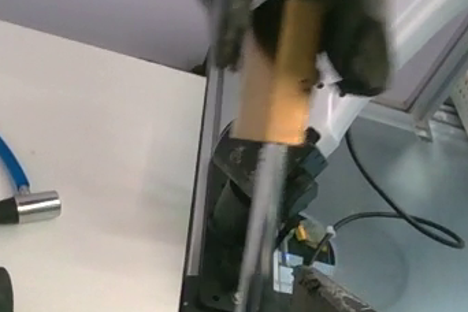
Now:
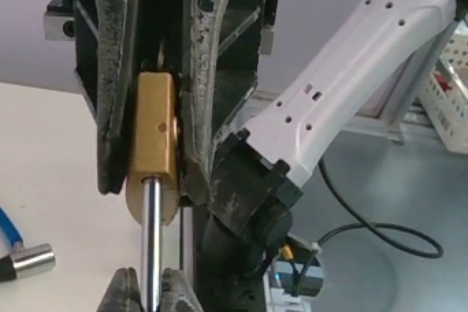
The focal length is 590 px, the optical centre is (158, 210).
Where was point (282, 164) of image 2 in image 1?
[312, 132]
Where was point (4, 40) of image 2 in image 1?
out of view
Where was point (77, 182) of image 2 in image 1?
[92, 134]
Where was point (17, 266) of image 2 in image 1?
[20, 209]
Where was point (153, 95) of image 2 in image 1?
moved
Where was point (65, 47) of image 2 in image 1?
out of view
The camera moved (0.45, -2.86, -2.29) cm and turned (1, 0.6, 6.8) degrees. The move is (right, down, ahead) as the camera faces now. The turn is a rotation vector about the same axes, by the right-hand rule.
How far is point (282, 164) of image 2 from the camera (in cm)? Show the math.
Same point in image 1: (312, 132)
Lens distortion: small
Without the rotation = (312, 132) rotated by (-1, -0.6, -6.8) degrees = (295, 125)
Parallax in y = 125 − 164 = -39 px
Pixels from centre = 125 − 210 = -85 px
Depth = (focal length × move down − pixels from centre × move ahead) / parallax = (590 × (-2.86) − (-85) × (-2.29)) / (-39) = (-1687.4 − 194.65) / (-39) = -1882.05 / (-39) = 48.3 cm
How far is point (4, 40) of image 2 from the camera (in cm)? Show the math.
Same point in image 1: out of view, so can't triangulate
Depth by eye ≈ 77.8 cm
